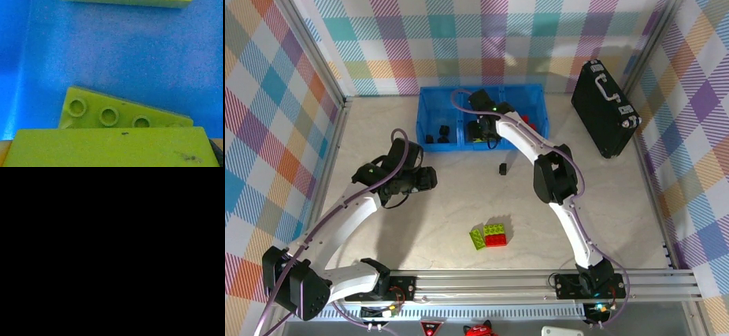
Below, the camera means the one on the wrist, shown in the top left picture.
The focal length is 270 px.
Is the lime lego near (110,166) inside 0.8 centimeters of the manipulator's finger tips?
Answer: No
